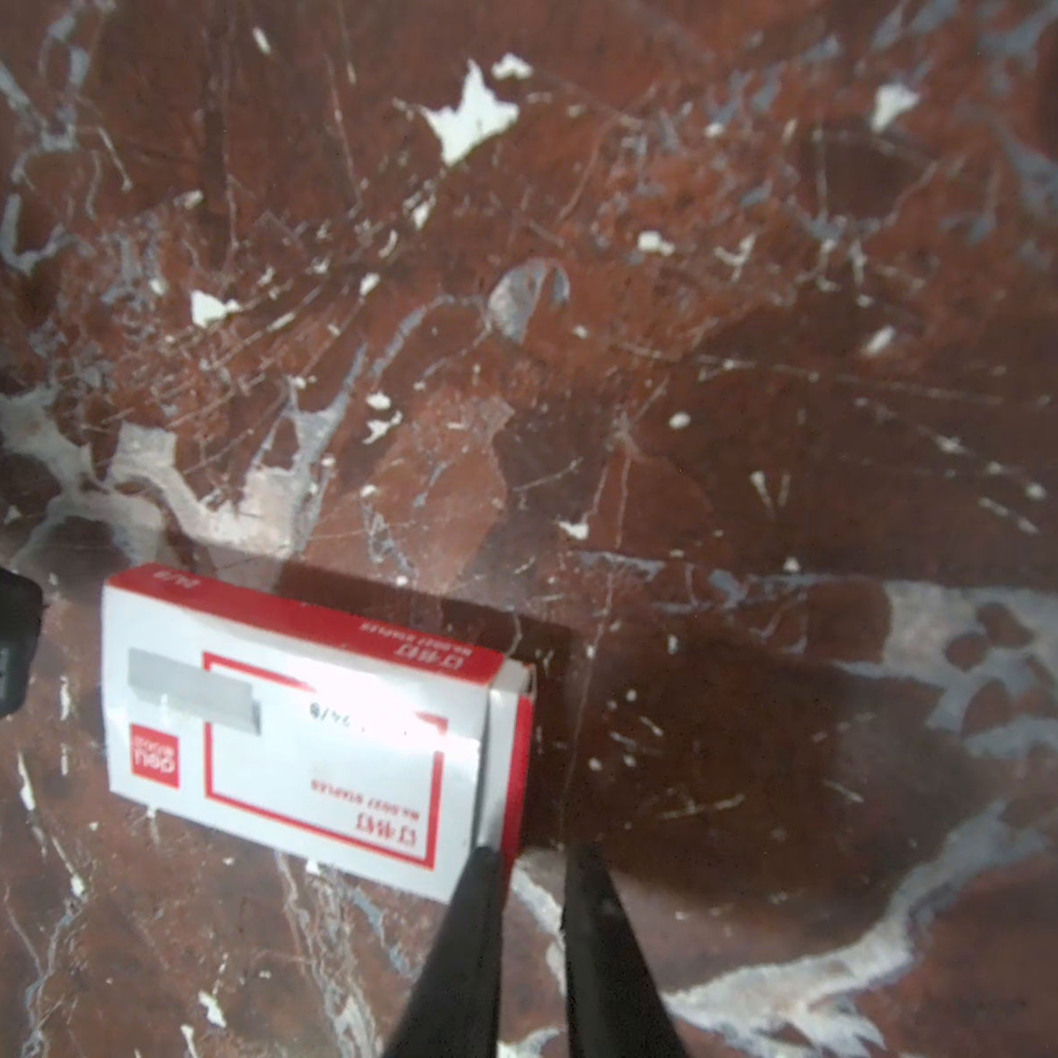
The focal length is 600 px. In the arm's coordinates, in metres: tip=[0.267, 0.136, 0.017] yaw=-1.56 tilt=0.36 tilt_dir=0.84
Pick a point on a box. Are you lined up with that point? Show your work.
Box: pixel (333, 735)
Going straight down, the gripper lands at: (536, 829)
Offset right in the picture ~ -0.030 m
Offset up in the picture ~ 0.020 m
Picture right, in the arm's axes = (cos(yaw), sin(yaw)) = (cos(-1.56), sin(-1.56)) = (0.011, -1.000)
Picture up, in the arm's axes = (-sin(yaw), cos(yaw)) = (1.000, 0.011)
Move = offset right * picture right + offset up * picture up = -0.030 * (0.011, -1.000) + 0.020 * (1.000, 0.011) = (0.020, 0.030) m
Target = tip + move = (0.267, 0.136) + (0.020, 0.030) = (0.287, 0.166) m
Length of the move = sqrt(0.020**2 + 0.030**2) = 0.036 m
Lined up (within 0.02 m)? 0.036 >= 0.02, so no
